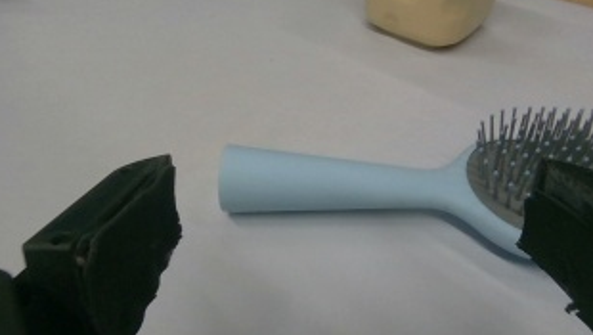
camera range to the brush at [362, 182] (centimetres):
18
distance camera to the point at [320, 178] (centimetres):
18
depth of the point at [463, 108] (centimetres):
25
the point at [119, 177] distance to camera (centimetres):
8
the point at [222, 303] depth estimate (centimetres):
16
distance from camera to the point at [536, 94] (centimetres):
26
